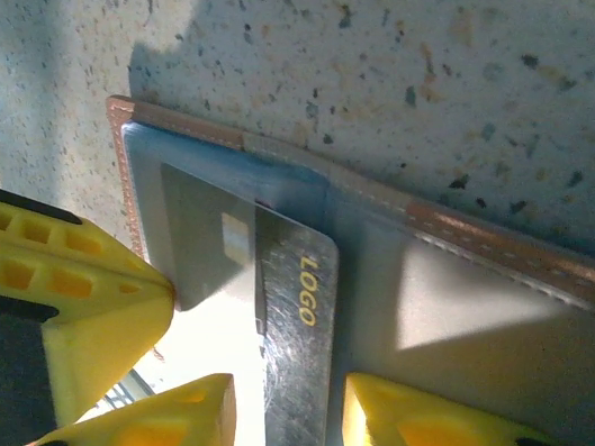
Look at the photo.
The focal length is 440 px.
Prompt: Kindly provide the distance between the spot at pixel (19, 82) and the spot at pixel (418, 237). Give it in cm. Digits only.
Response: 20.0

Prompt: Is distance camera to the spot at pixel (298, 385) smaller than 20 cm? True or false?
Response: True

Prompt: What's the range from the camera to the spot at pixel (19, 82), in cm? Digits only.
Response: 19.4

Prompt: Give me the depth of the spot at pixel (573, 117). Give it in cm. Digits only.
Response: 5.6

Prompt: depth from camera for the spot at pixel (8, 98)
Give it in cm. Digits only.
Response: 21.4

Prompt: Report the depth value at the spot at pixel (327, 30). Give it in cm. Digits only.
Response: 7.6

